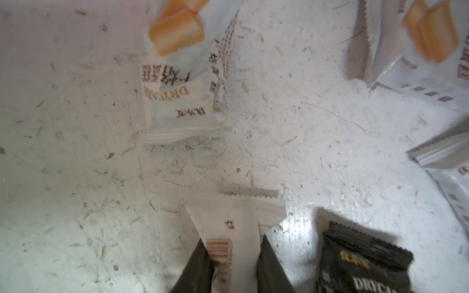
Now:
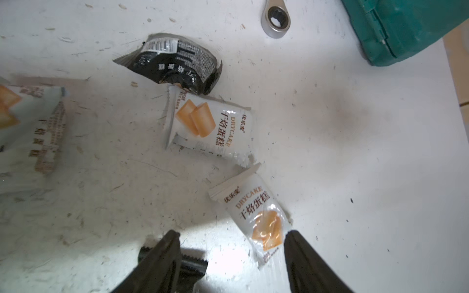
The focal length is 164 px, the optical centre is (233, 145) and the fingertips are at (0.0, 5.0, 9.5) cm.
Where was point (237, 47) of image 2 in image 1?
out of view
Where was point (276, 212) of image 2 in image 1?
out of view
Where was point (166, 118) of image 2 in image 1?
[370, 36]
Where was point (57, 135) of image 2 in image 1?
[226, 65]
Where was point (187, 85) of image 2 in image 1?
out of view
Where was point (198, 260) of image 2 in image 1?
[393, 246]
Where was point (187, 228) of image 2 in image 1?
[375, 204]
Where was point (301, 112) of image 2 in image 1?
out of view
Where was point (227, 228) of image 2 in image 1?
[430, 211]
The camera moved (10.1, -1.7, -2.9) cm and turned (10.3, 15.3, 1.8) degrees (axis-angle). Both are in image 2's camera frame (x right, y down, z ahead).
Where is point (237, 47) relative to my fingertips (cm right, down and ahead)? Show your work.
Match in image 1: out of view, so can't triangulate
Estimated depth ≈ 17.4 cm
Right of the camera ≈ 0.4 cm
Down from the camera ≈ -9.7 cm
From the fingertips = (right, down, depth) − fingertips = (0.4, -9.7, 17.4) − (0.0, 5.0, 9.5) = (0.4, -14.7, 7.9) cm
Would closing now pinch that exact spot? no
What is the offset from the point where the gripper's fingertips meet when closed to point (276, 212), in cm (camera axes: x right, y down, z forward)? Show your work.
Match in image 1: out of view, so can't triangulate
Estimated depth ≈ 14.5 cm
Right of the camera ≈ 3.8 cm
Down from the camera ≈ 5.6 cm
From the fingertips = (right, down, depth) − fingertips = (3.8, 5.6, 14.5) − (0.0, 5.0, 9.5) = (3.8, 0.6, 5.0) cm
Would closing now pinch that exact spot? no
